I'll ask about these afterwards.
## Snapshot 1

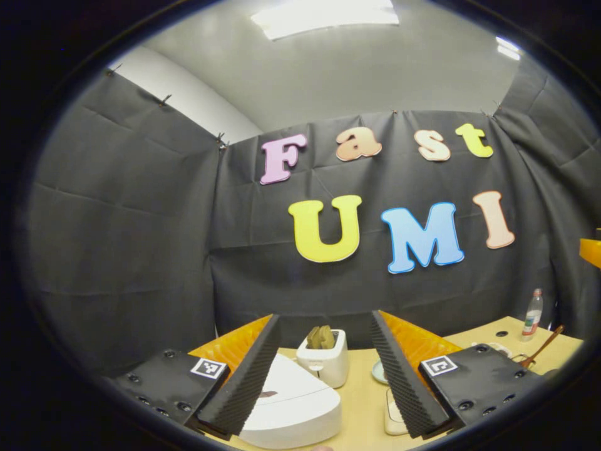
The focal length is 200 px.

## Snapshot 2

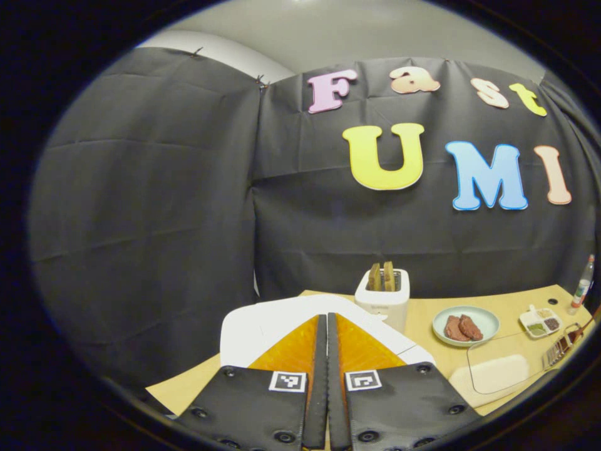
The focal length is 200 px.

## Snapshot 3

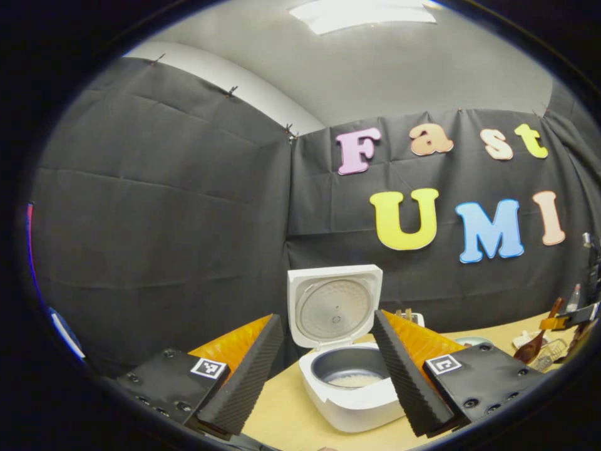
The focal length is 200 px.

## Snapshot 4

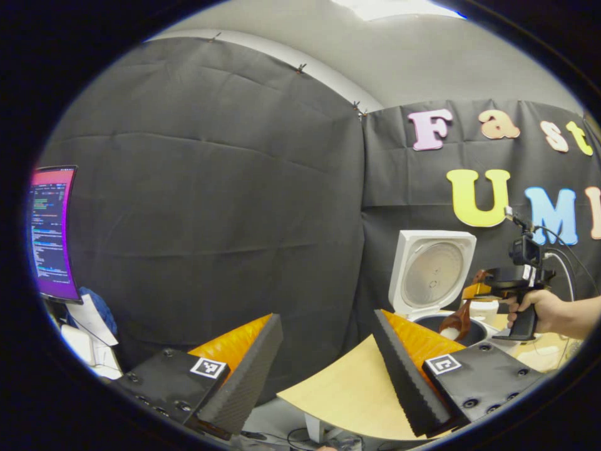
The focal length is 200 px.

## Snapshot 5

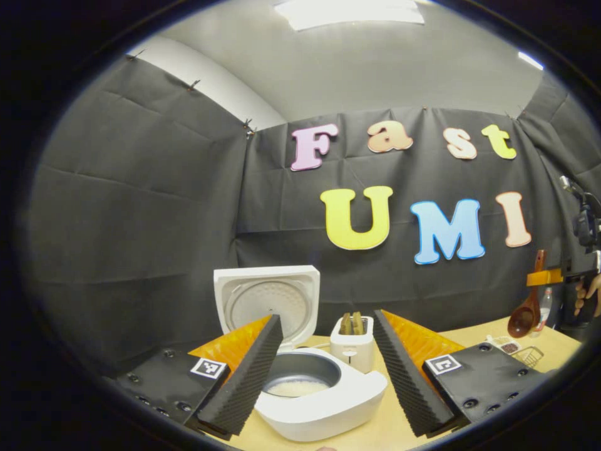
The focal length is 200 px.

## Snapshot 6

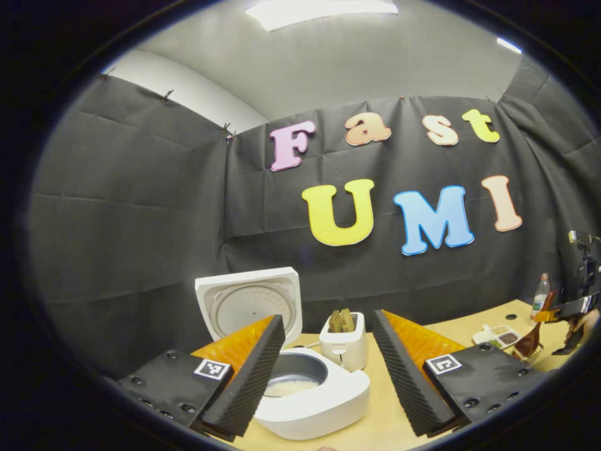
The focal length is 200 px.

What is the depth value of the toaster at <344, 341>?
44.4 cm

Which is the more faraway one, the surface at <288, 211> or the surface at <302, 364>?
the surface at <288, 211>

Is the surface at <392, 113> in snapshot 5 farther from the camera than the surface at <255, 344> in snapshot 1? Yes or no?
yes

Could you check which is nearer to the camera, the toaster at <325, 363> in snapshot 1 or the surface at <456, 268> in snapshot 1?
the toaster at <325, 363> in snapshot 1

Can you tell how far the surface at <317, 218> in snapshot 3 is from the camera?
117.8 cm

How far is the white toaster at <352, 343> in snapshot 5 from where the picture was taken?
43.5 cm

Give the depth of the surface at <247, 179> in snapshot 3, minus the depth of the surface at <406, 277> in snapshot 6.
31.0 cm

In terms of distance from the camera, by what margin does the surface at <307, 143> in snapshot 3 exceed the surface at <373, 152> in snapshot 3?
32.6 cm

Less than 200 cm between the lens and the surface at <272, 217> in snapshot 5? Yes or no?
yes

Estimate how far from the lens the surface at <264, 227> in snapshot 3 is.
114.5 cm

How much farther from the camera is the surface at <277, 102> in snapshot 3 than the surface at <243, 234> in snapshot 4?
146.4 cm

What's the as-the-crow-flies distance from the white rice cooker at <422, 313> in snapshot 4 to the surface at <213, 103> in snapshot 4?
112.8 cm

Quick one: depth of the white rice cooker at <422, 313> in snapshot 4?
47.1 cm

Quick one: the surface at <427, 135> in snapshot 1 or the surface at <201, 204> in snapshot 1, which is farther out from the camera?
the surface at <201, 204> in snapshot 1

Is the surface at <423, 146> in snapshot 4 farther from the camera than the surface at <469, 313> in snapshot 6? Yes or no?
yes

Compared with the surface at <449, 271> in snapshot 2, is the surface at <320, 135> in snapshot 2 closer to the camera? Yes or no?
no

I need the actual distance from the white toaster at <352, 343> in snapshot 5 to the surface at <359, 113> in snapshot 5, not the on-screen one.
138.5 cm

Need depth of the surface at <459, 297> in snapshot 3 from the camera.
65.2 cm

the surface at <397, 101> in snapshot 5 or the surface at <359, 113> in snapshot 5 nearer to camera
the surface at <359, 113> in snapshot 5

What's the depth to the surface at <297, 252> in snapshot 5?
100.7 cm

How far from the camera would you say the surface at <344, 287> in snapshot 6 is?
87.7 cm

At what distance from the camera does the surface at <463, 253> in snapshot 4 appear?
42.3 cm

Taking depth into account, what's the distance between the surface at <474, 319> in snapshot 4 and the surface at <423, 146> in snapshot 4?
108.2 cm

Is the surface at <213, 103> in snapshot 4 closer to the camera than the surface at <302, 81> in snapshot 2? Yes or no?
yes

